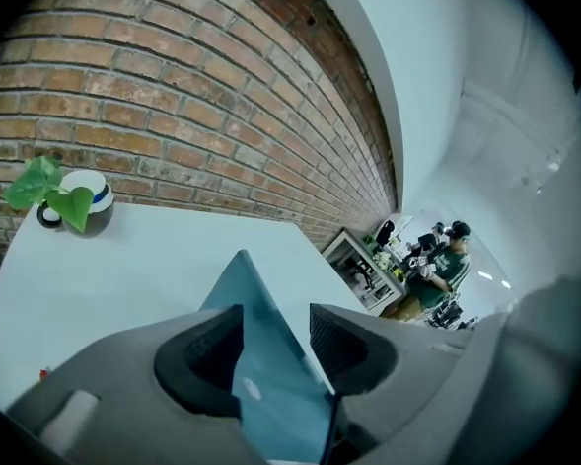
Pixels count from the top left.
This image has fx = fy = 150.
Prompt: Estimate how far from the lens the surface at (344, 264) is.
Response: The depth is 109.0 inches.

Prompt: I need to know: is the surface at (327, 313) nearer the camera than the surface at (192, 331) is? (Y/N)
Response: N

Prompt: Measure how far the surface at (327, 313) and the surface at (344, 264) are from each other.
Response: My estimate is 114.9 inches.

Prompt: The surface at (342, 313) further away than the surface at (199, 235)? (Y/N)
Response: N

Prompt: Is the gap between the camera and the surface at (254, 158) smaller than 10 inches? (Y/N)
Response: N

Prompt: What's the depth of the surface at (410, 174) in this frame?
Response: Depth: 46.4 inches.

